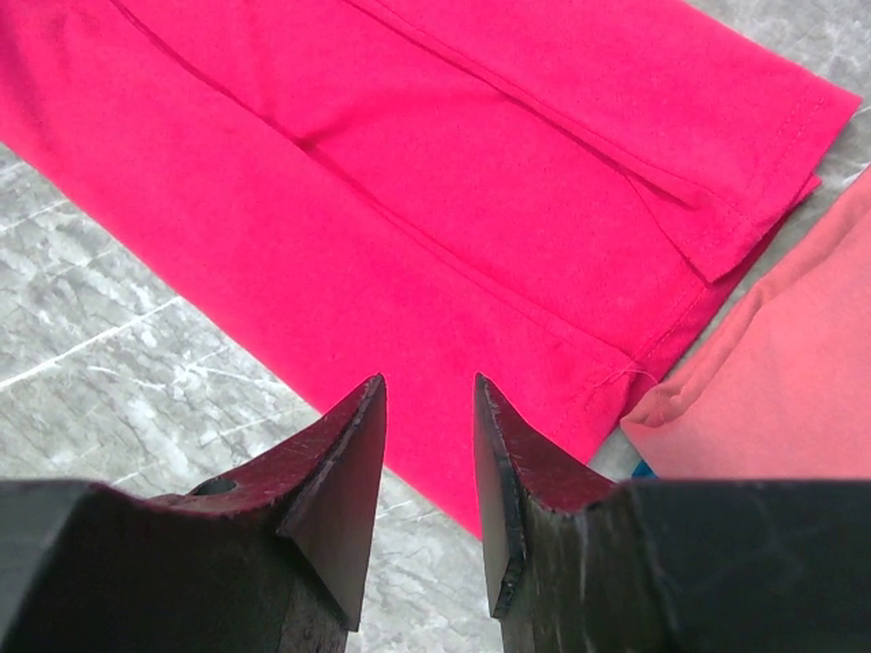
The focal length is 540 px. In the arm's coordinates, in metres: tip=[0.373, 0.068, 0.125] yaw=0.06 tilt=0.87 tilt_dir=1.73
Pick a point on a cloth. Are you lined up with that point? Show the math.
Cloth: at (425, 193)
Going straight down, the gripper lands at: (464, 359)
Gap right in the picture: about -0.019 m
Gap up in the picture: about 0.080 m
Picture right, in the arm's axes = (cos(yaw), sin(yaw)) = (cos(0.06), sin(0.06)) = (0.998, 0.060)
Picture up, in the arm's axes = (-sin(yaw), cos(yaw)) = (-0.060, 0.998)
Move = gap right * picture right + gap up * picture up = -0.019 * (0.998, 0.060) + 0.080 * (-0.060, 0.998) = (-0.024, 0.079) m
New position = tip + move = (0.373, 0.068) + (-0.024, 0.079) = (0.349, 0.147) m
Length of the move = sqrt((-0.024)^2 + 0.079^2) = 0.083 m
Lined up (within 0.02 m)? 0.083 >= 0.02, so no
